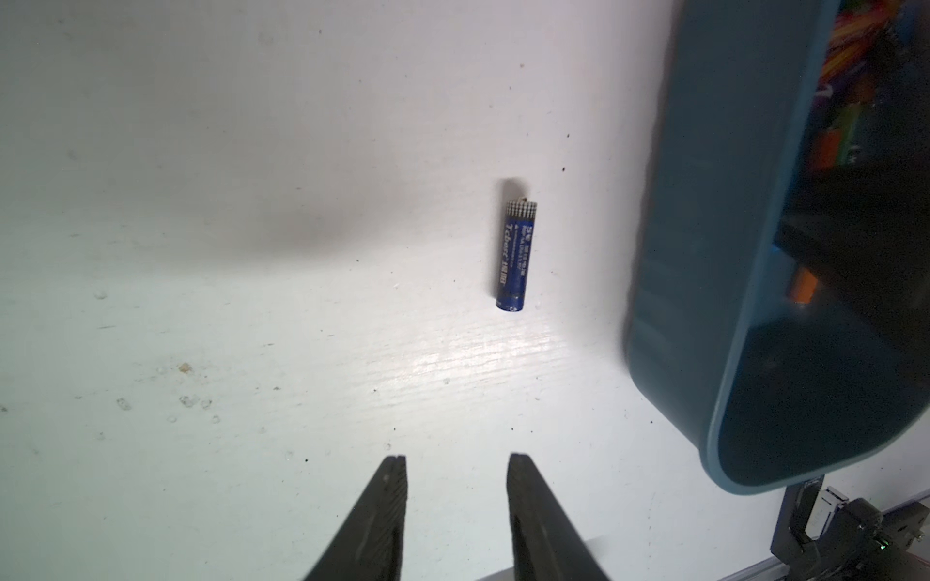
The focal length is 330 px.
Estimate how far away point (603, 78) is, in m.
0.142
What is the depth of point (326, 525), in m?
0.178
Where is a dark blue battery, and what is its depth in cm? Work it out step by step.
Position in the image: (515, 256)
Edge pixels: (508, 310), (522, 198)
Span in the image = √((522 - 508)² + (310 - 198)²) = 113 px
Physical span ≈ 4.8 cm
Depth = focal length × physical span / span in the image = 330 × 4.8 / 113 = 14.0 cm
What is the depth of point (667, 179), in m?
0.149
